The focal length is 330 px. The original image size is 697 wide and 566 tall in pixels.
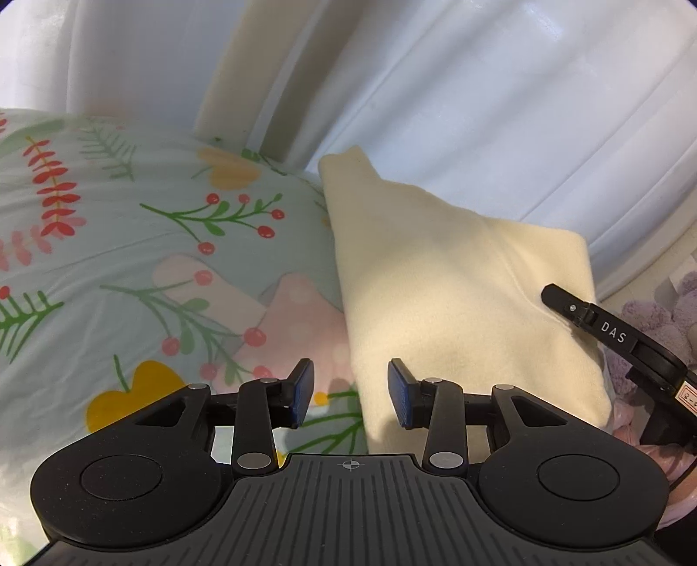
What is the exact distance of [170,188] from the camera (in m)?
0.225

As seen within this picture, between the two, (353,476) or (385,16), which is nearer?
(353,476)

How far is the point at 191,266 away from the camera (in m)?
0.200

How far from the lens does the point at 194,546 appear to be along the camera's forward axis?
3.5 cm

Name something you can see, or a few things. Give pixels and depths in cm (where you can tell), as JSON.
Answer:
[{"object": "floral sheet", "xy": [131, 261], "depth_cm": 17.6}, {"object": "cream garment", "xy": [458, 283]}]

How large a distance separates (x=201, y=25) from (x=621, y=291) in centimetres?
93.2

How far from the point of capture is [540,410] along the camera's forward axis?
0.250ft

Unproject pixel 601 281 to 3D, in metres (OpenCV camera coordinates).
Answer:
(0.624, -0.014, 0.630)

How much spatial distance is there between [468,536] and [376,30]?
13.90 inches

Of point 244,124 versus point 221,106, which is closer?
point 221,106

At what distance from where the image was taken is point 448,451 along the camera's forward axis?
0.063m

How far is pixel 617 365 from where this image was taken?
0.390 m

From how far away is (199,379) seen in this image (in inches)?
6.43

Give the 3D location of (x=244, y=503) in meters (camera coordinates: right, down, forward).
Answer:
(-0.019, 0.039, 0.048)

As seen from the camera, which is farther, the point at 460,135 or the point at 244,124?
the point at 460,135

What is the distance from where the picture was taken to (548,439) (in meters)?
0.060

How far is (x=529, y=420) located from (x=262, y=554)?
77mm

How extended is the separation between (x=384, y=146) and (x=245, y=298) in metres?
0.256
